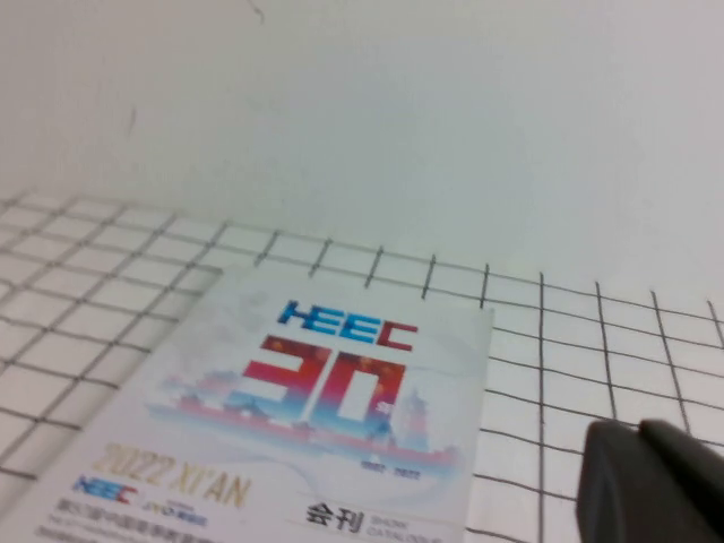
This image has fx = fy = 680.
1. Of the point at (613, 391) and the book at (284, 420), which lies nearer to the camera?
book at (284, 420)
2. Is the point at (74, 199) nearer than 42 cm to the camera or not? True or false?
false
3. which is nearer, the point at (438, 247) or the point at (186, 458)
point at (186, 458)
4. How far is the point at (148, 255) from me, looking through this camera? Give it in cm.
57.6
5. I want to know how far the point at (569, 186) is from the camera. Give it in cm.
57.2
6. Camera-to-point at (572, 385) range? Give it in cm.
48.4
